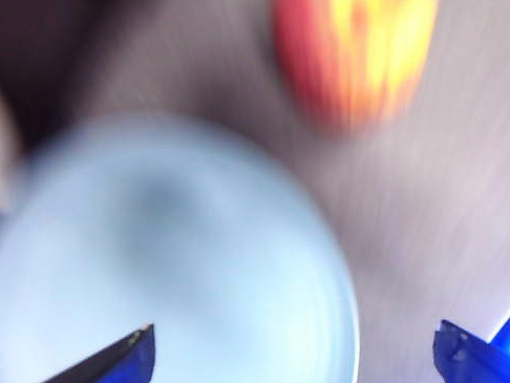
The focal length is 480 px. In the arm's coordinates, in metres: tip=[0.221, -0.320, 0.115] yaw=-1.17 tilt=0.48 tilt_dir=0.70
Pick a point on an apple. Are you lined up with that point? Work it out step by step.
Apple: pixel (358, 47)
Where the gripper would land: (329, 317)
Gap right in the image ≈ 0.018 m
Gap up in the image ≈ 0.109 m
Image right, in the arm's axes = (cos(yaw), sin(yaw)) = (cos(-1.17), sin(-1.17)) = (0.390, -0.921)
Image up, in the arm's axes = (-sin(yaw), cos(yaw)) = (0.921, 0.390)
Move = gap right · image right + gap up · image up = 0.018 · (0.390, -0.921) + 0.109 · (0.921, 0.390) = (0.107, 0.026) m
Goal = tip + move = (0.221, -0.320) + (0.107, 0.026) = (0.328, -0.294) m
Length of the move = √(0.107² + 0.026²) = 0.110 m
Lined up (within 0.02 m)? 0.110 ≥ 0.02, so no
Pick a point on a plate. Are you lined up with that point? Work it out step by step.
Plate: pixel (165, 305)
Where the gripper would land: (329, 317)
Gap right in the image ≈ -0.084 m
Gap up in the image ≈ 0.005 m
Image right, in the arm's axes = (cos(yaw), sin(yaw)) = (cos(-1.17), sin(-1.17)) = (0.390, -0.921)
Image up, in the arm's axes = (-sin(yaw), cos(yaw)) = (0.921, 0.390)
Move = gap right · image right + gap up · image up = -0.084 · (0.390, -0.921) + 0.005 · (0.921, 0.390) = (-0.028, 0.079) m
Goal = tip + move = (0.221, -0.320) + (-0.028, 0.079) = (0.193, -0.241) m
Length of the move = √((-0.028)² + 0.079²) = 0.084 m
Lined up (within 0.02 m)? 0.084 ≥ 0.02, so no
